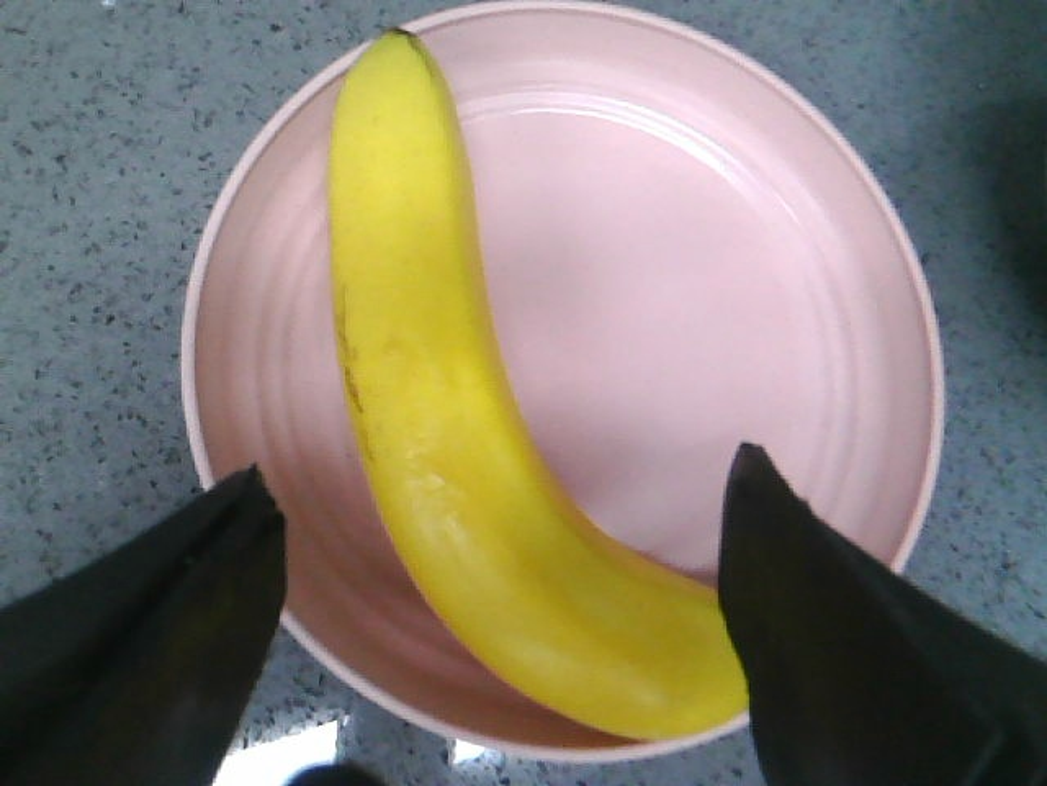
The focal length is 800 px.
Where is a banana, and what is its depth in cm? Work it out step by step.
Position in the image: (612, 639)
Edges: (332, 145), (641, 737)
Span in pixels = sqrt((641 - 332)^2 + (737 - 145)^2) = 668 px
Actual span ≈ 15.9 cm
Distance = focal length * actual span / span in pixels = 800 * 15.9 / 668 = 19.0 cm
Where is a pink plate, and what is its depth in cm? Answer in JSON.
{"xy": [707, 279], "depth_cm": 24.1}
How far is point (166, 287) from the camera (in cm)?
22.6
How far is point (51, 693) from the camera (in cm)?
6.4
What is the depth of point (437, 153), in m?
0.198
